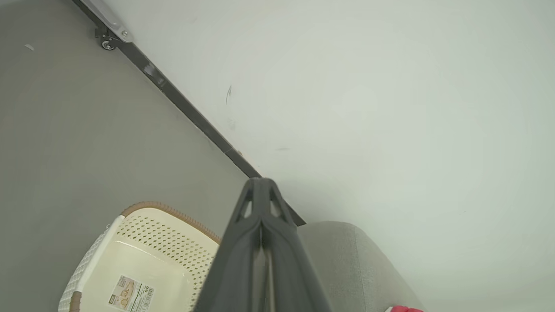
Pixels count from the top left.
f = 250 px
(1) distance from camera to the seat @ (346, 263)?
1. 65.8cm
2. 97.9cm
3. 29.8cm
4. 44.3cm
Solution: 1. 65.8cm
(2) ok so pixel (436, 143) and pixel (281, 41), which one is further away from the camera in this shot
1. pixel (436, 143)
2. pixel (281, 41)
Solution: 1. pixel (436, 143)
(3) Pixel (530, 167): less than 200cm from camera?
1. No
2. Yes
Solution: 2. Yes
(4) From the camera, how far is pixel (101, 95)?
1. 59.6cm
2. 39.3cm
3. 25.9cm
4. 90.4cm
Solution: 1. 59.6cm
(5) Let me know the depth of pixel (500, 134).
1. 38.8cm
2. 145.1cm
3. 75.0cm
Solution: 3. 75.0cm
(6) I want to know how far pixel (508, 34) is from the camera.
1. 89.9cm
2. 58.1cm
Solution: 2. 58.1cm
